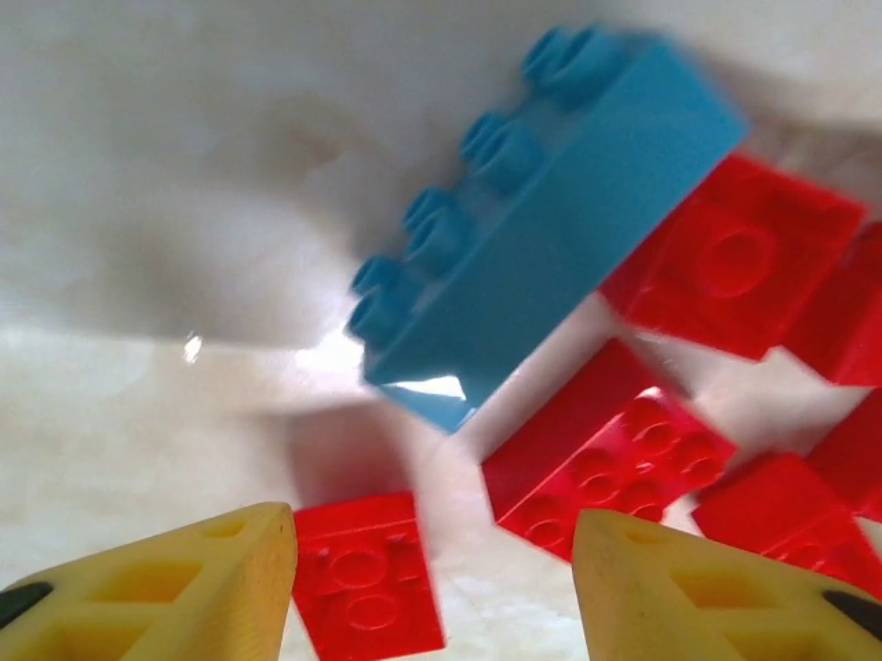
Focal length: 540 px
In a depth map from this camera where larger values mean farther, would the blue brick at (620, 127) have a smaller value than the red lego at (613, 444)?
yes
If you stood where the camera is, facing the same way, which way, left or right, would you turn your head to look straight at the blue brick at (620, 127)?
right
